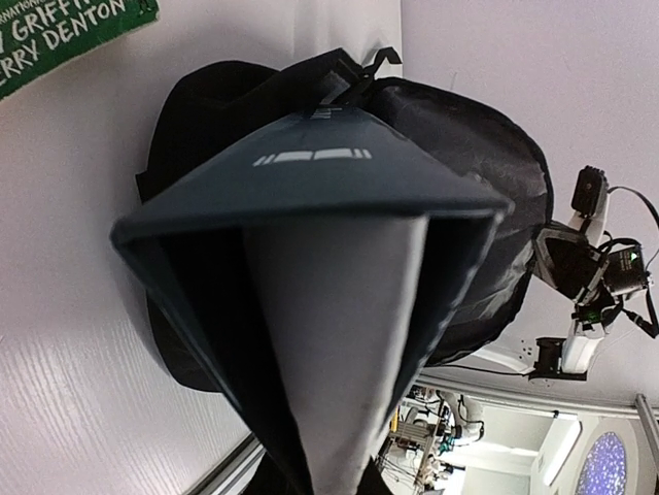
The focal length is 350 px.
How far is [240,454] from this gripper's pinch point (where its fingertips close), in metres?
0.30

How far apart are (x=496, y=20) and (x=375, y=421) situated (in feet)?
2.73

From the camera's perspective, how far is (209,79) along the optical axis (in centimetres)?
21.2

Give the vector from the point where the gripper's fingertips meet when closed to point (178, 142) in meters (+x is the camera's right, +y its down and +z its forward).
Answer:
(-0.086, -0.111, 0.102)

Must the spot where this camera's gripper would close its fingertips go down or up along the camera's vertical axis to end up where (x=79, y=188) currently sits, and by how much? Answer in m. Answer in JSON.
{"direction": "up", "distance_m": 0.081}

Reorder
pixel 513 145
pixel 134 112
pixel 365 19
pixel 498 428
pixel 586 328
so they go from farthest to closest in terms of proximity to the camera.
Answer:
pixel 498 428, pixel 365 19, pixel 586 328, pixel 513 145, pixel 134 112

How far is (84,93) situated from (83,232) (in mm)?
79

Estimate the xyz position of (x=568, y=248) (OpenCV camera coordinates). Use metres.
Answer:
(0.263, 0.007, 0.307)

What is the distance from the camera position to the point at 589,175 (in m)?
0.31

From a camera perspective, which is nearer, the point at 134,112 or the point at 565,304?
the point at 134,112

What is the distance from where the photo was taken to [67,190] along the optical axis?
6.09 inches

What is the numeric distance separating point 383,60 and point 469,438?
216.6cm

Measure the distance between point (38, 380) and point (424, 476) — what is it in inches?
121.05

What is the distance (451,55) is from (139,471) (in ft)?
2.82

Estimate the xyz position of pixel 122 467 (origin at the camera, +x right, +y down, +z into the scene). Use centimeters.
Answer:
(-14.4, 16.4, 19.0)

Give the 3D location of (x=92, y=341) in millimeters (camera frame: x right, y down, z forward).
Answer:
(-139, 61, 176)

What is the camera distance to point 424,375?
0.88 m

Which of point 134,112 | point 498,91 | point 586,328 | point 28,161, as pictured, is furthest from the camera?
point 498,91

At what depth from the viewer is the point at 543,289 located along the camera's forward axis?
0.67 meters

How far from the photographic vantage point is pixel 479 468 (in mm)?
4336

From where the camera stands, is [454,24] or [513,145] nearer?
[513,145]

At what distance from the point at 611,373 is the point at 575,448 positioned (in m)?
4.01

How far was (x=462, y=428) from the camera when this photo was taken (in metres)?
1.85

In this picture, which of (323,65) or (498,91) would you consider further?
(498,91)

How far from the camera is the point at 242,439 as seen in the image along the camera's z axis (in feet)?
1.07

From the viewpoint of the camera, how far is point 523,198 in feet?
0.94

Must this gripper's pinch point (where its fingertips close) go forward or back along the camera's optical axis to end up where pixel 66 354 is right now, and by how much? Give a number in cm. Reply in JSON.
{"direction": "forward", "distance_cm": 6.5}
